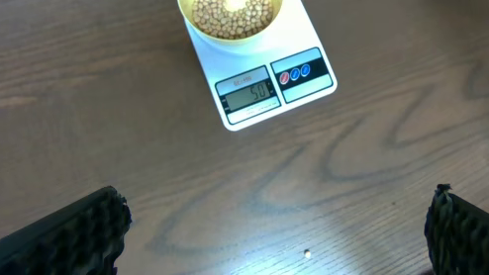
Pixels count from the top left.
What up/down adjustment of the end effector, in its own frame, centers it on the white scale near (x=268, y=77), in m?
Move the gripper 0.082 m down.
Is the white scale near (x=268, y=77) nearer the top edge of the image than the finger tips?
Yes.
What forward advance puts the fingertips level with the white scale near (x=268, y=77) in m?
About 0.298 m, forward only.
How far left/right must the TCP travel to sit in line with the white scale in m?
From here, 0.015 m to the left.
